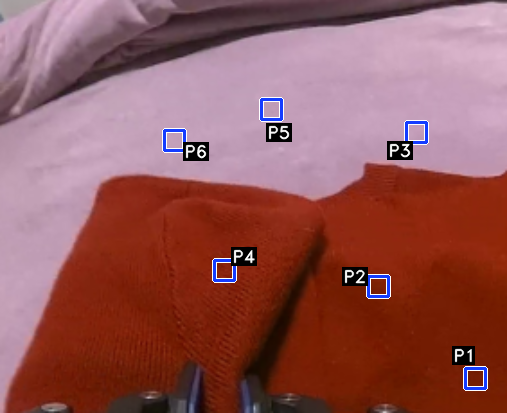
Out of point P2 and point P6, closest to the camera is point P2.
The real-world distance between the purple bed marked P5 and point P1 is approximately 31 cm.
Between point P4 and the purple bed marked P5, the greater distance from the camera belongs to the purple bed marked P5.
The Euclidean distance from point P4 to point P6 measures 27 cm.
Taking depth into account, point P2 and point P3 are 18 cm apart.
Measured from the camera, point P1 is 13 cm away.
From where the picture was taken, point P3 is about 30 cm away.
